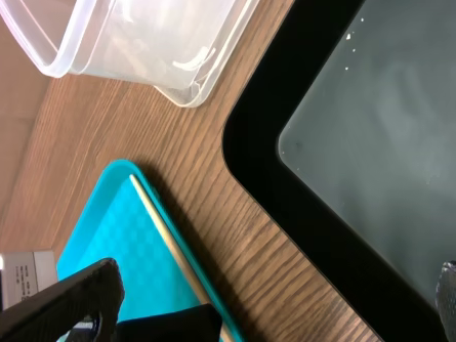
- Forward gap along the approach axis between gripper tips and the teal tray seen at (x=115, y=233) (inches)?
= 7.5
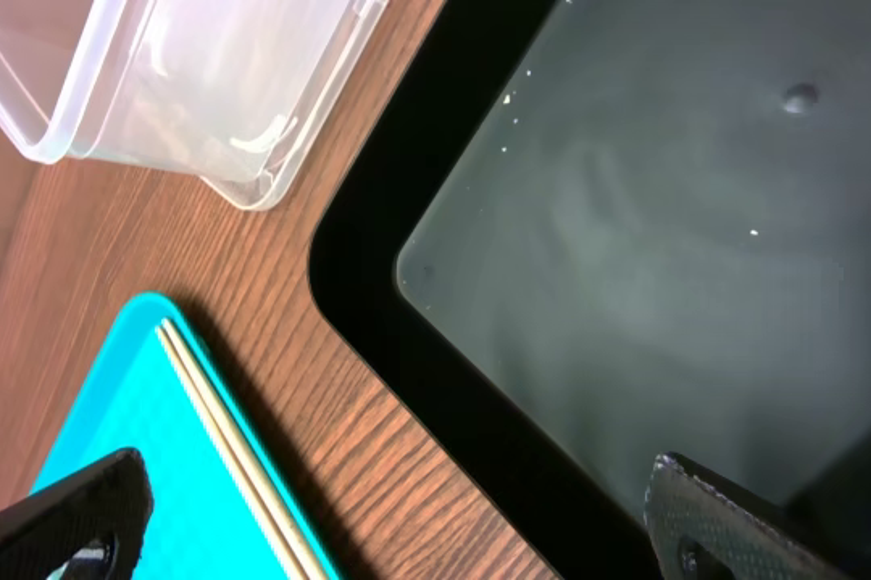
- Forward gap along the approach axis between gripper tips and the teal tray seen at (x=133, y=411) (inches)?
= 7.6
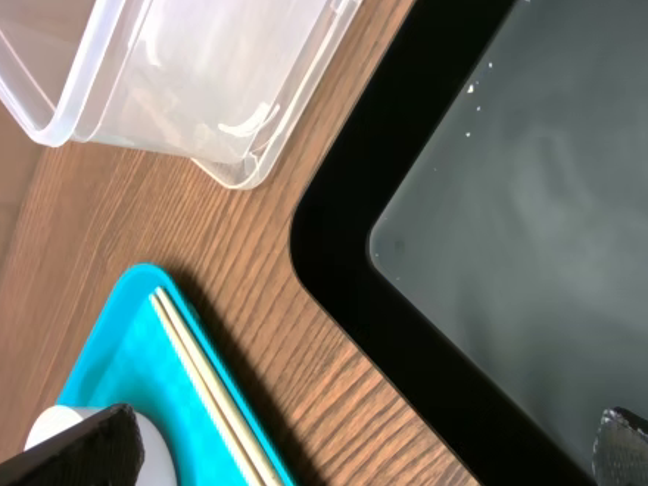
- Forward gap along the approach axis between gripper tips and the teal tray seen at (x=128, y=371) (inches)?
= 7.8
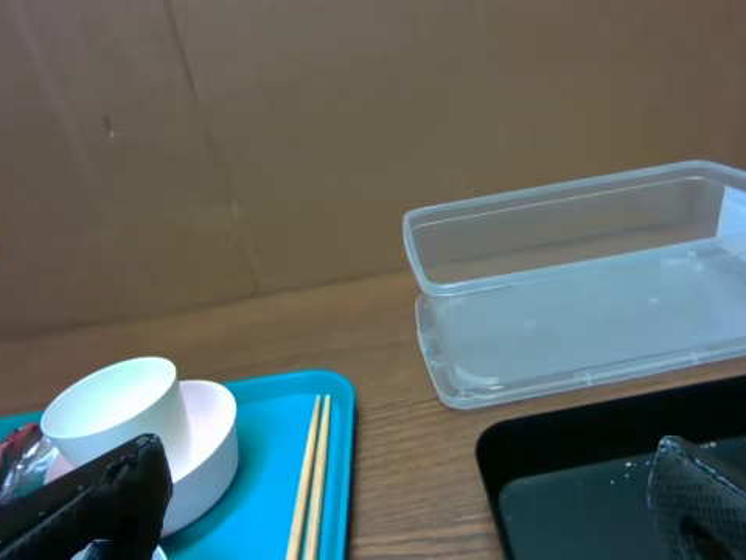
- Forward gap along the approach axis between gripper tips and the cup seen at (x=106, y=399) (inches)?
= 7.5
